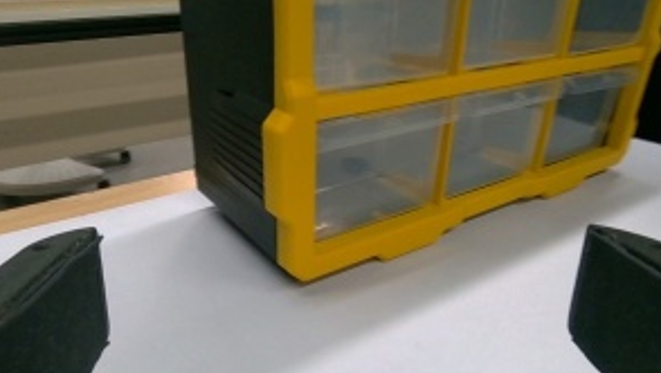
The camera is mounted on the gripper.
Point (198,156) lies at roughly 14.8 inches from the camera.
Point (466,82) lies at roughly 13.3 inches from the camera.
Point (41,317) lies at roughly 2.6 inches from the camera.
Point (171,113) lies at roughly 57.9 inches from the camera.
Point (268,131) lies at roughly 10.2 inches from the camera.
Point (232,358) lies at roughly 9.8 inches from the camera.
